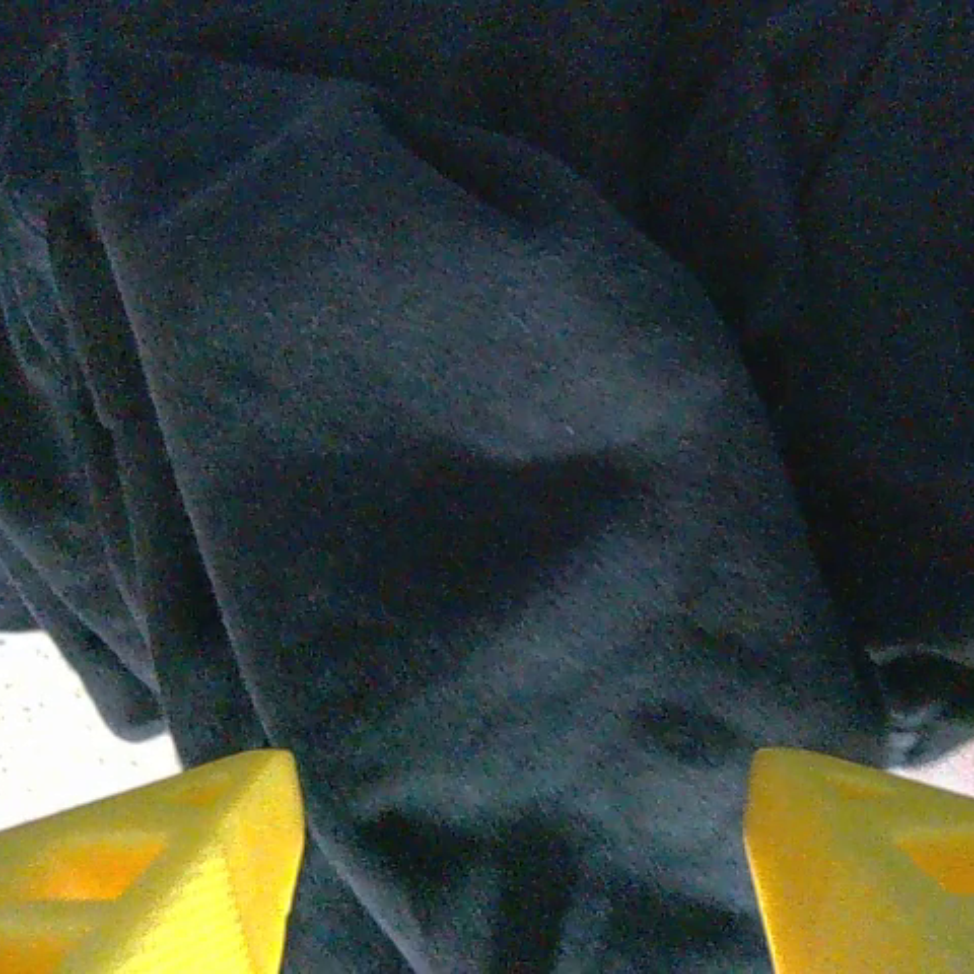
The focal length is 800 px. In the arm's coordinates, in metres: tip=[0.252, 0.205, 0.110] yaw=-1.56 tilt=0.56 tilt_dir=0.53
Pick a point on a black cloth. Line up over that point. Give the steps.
Black cloth: pixel (518, 414)
Where the gripper would land: (566, 738)
Gap right in the picture ≈ -0.006 m
Gap up in the picture ≈ 0.047 m
Picture right, in the arm's axes = (cos(yaw), sin(yaw)) = (cos(-1.56), sin(-1.56)) = (0.011, -1.000)
Picture up, in the arm's axes = (-sin(yaw), cos(yaw)) = (1.000, 0.011)
Move = gap right · picture right + gap up · picture up = -0.006 · (0.011, -1.000) + 0.047 · (1.000, 0.011) = (0.047, 0.007) m
New position = tip + move = (0.252, 0.205) + (0.047, 0.007) = (0.299, 0.212) m
Length of the move = √(0.047² + 0.007²) = 0.048 m
Lined up already (within 0.02 m)? 0.048 ≥ 0.02, so no
